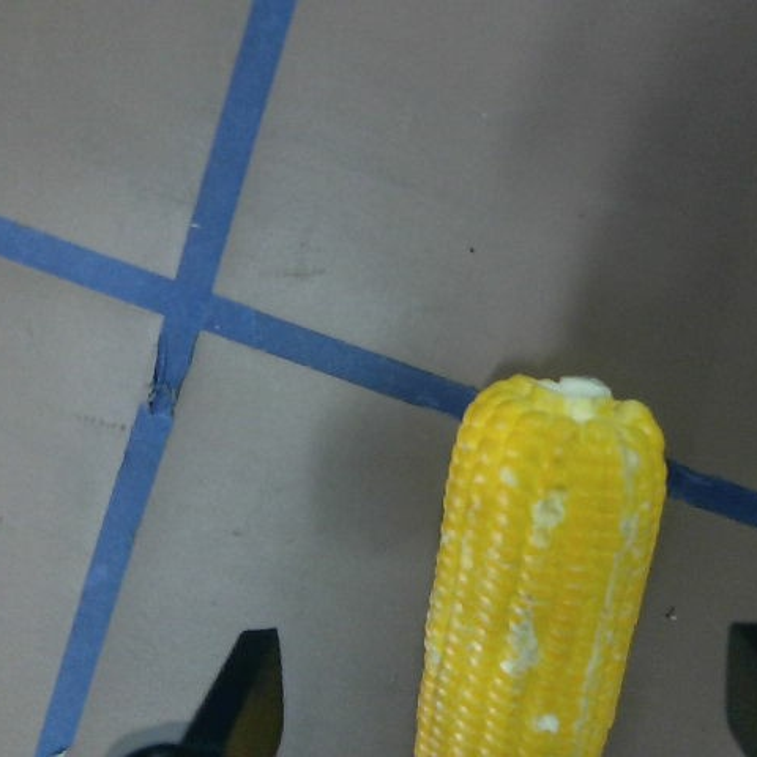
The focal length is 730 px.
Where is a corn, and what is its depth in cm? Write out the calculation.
Position in the image: (548, 568)
Opposite edges: (437, 558), (646, 588)
Apparent size = sqrt((646 - 437)^2 + (588 - 558)^2) = 211 px
Real size ≈ 5.0 cm
Distance from the camera = focal length * real size / apparent size = 730 * 5.0 / 211 = 17.3 cm
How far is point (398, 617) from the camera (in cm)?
21.5
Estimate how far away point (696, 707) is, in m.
0.221
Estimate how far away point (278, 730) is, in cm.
14.4
